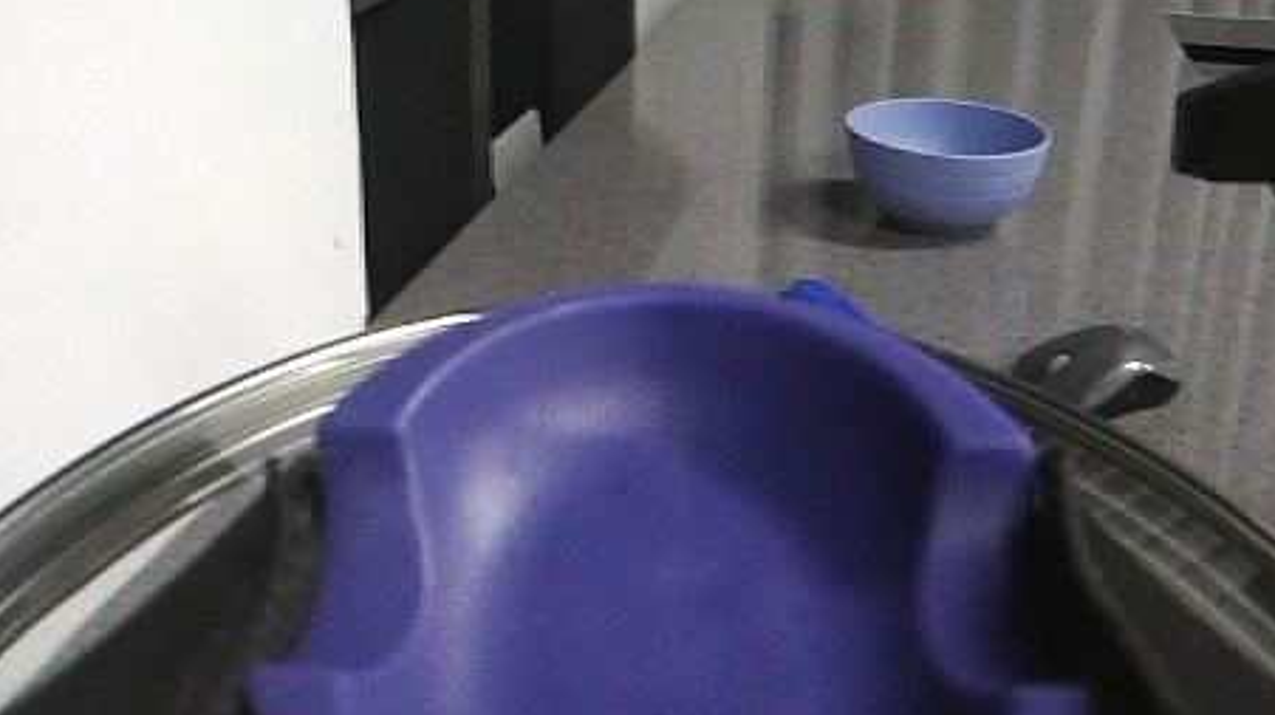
Does the blue bowl at (945, 165) have a width larger than 60 mm? (yes/no) Answer: yes
distance from camera to the blue bowl at (945, 165)? Answer: 949 mm
